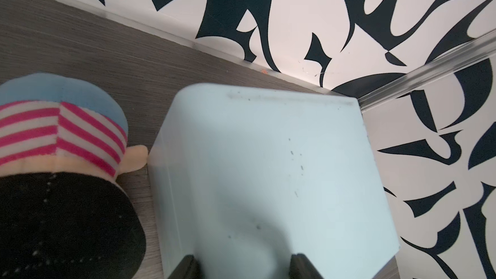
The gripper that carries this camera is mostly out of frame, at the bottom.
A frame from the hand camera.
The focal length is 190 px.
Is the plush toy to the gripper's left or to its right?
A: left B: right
A
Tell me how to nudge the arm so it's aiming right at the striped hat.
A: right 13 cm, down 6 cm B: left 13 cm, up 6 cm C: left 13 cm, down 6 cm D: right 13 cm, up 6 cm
B
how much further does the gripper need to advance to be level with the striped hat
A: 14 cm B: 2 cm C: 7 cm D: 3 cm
C
